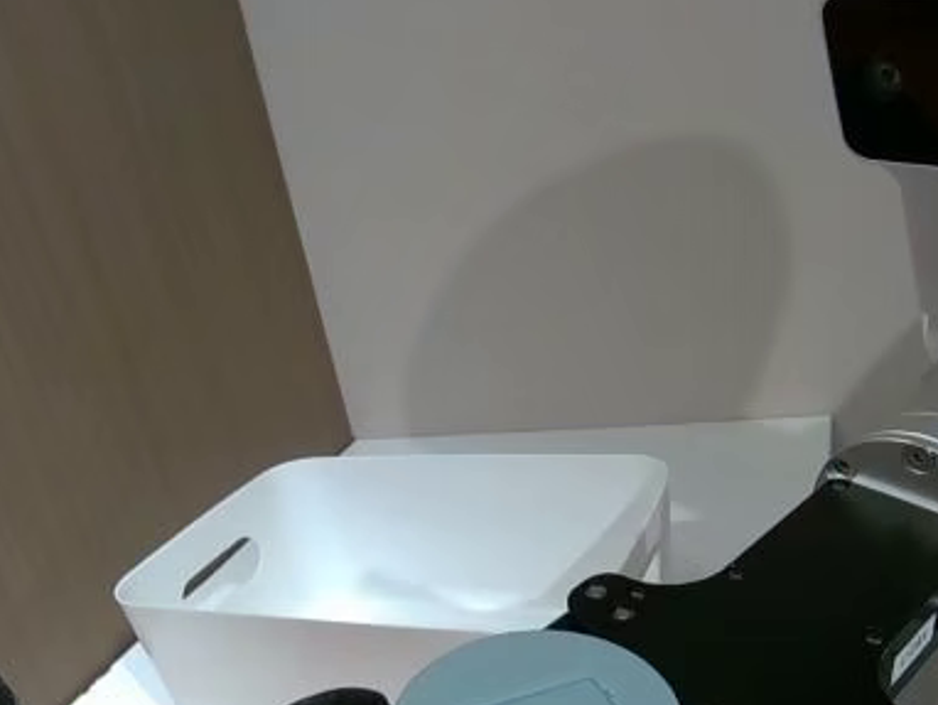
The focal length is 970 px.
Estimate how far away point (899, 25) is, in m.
0.191
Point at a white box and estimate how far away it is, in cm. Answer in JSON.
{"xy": [344, 571], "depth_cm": 72.1}
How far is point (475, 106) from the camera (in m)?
0.846
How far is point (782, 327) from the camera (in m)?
0.853
